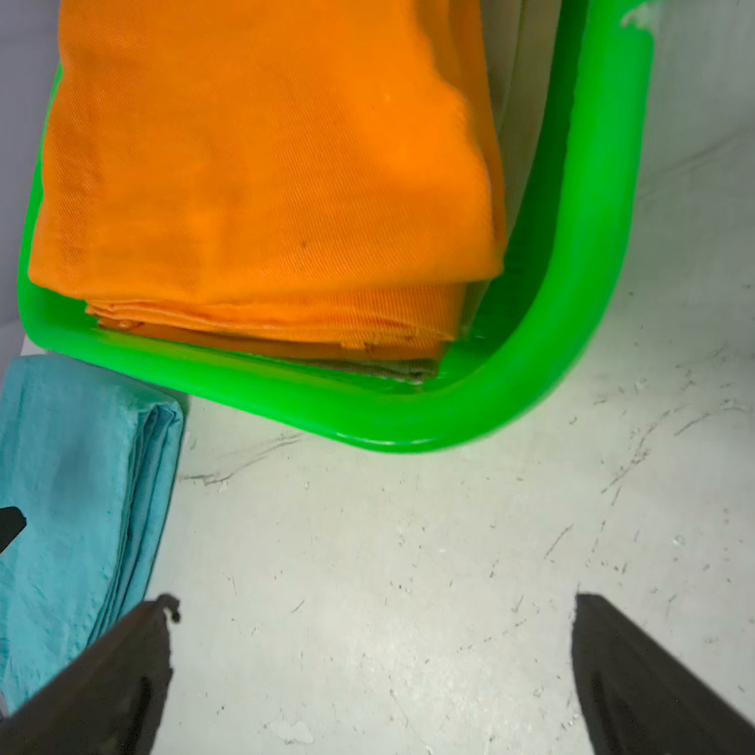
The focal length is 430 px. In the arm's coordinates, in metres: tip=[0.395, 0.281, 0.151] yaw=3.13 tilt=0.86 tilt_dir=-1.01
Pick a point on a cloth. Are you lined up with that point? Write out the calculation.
Cloth: pixel (84, 436)
Where the gripper would land if lowered straight down: (516, 555)
Offset right in the picture ≈ -0.347 m
Offset up in the picture ≈ 0.066 m
Picture right, in the arm's axes = (cos(yaw), sin(yaw)) = (cos(3.13), sin(3.13)) = (-1.000, 0.012)
Picture up, in the arm's axes = (-sin(yaw), cos(yaw)) = (-0.012, -1.000)
Move = offset right * picture right + offset up * picture up = -0.347 * (-1.000, 0.012) + 0.066 * (-0.012, -1.000) = (0.346, -0.070) m
Goal = tip + move = (0.395, 0.281) + (0.346, -0.070) = (0.741, 0.211) m
Distance to move = sqrt(0.346^2 + (-0.070)^2) = 0.353 m
Lined up (within 0.02 m)? 0.353 >= 0.02, so no
